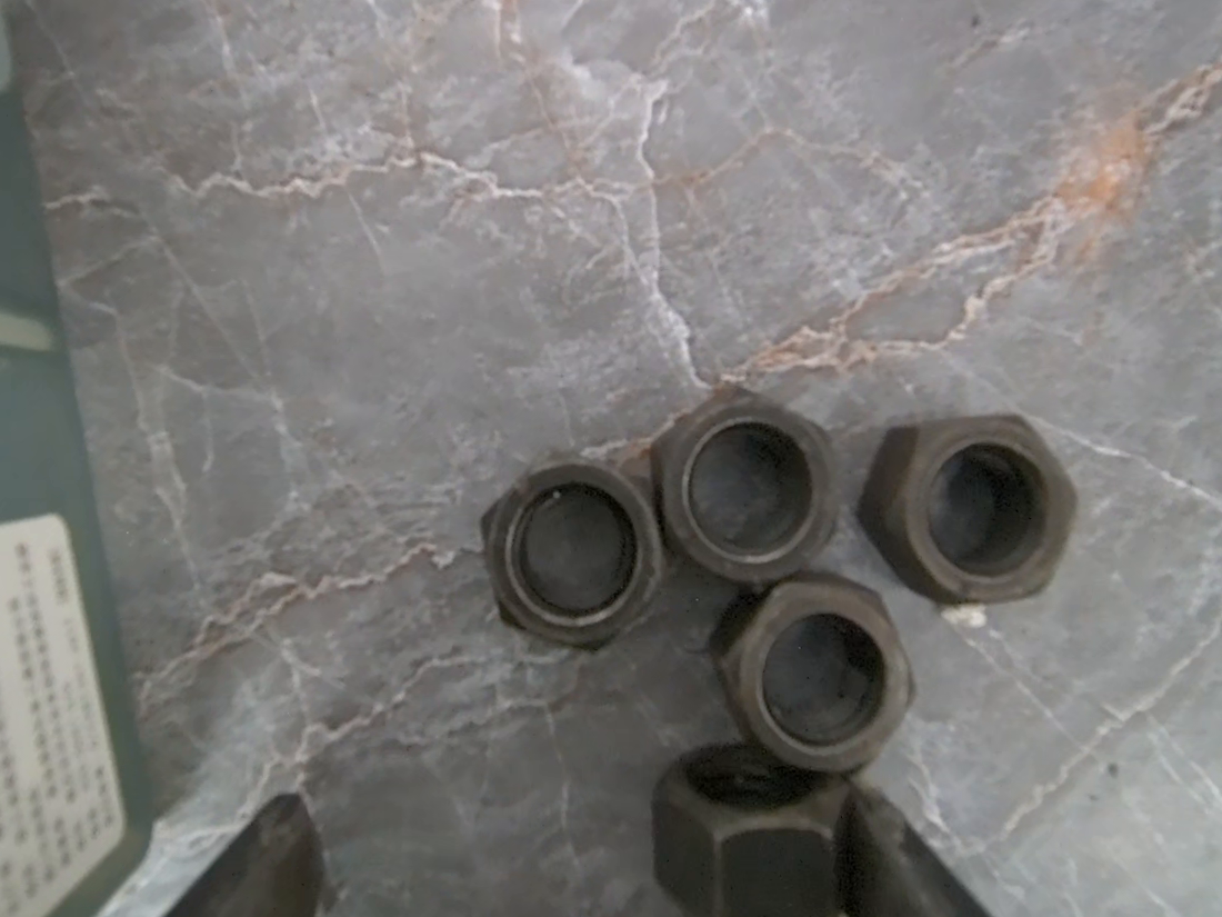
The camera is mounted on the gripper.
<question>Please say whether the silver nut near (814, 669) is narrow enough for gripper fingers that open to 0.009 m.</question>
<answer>No</answer>
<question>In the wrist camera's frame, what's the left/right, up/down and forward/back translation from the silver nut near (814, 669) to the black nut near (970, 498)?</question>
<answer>Right by 0.020 m / up by 0.020 m / forward by 0.000 m</answer>
